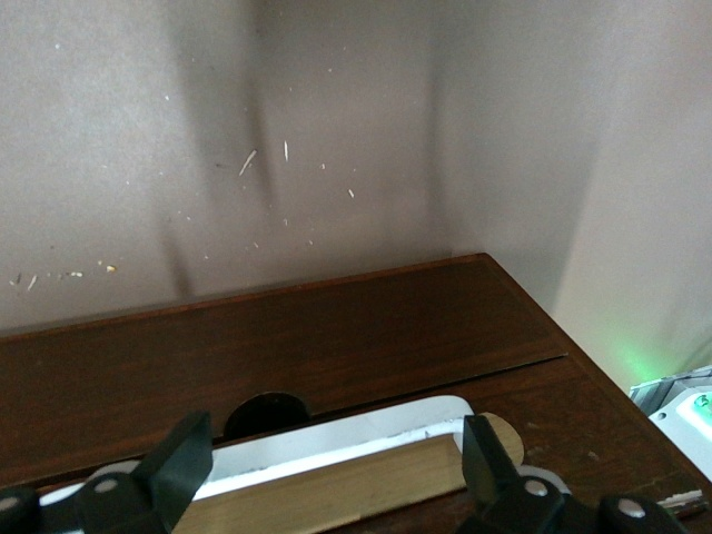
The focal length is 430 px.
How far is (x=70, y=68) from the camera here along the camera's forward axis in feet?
0.650

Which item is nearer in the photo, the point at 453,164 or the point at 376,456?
the point at 376,456

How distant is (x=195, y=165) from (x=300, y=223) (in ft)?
0.230

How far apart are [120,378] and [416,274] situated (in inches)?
7.47

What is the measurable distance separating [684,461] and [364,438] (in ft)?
0.455

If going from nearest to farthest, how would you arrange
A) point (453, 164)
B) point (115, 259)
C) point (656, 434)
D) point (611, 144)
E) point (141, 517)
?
1. point (141, 517)
2. point (656, 434)
3. point (115, 259)
4. point (453, 164)
5. point (611, 144)

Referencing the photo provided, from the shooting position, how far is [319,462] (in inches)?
6.36

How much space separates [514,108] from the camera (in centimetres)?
26.7

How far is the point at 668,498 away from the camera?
16.8cm

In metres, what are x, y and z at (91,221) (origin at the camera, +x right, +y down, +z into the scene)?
(-0.149, -0.028, 0.237)

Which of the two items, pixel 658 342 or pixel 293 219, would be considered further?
pixel 658 342

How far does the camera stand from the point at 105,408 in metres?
0.207

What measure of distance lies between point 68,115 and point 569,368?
281mm

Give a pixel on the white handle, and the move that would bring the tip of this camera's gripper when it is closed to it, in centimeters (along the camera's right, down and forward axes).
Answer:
(346, 439), offset (0.5, 0.2, 0.0)

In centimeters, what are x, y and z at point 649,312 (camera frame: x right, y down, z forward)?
(28.7, 4.0, 42.3)

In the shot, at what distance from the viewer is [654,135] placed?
0.307 metres

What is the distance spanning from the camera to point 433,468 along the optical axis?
177 mm

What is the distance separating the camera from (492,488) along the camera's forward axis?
11.4 centimetres
